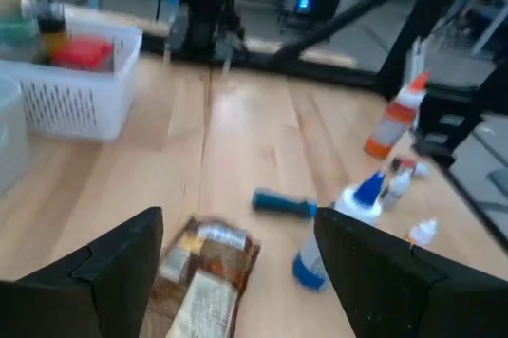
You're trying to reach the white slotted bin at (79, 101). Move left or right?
The answer is left.
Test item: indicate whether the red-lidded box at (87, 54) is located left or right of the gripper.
Confirmed: left.
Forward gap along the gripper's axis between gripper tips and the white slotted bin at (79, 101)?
Close to 0.214 m.
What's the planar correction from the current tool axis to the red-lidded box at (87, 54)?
The gripper should go 0.145 m to the left and 0.060 m up.
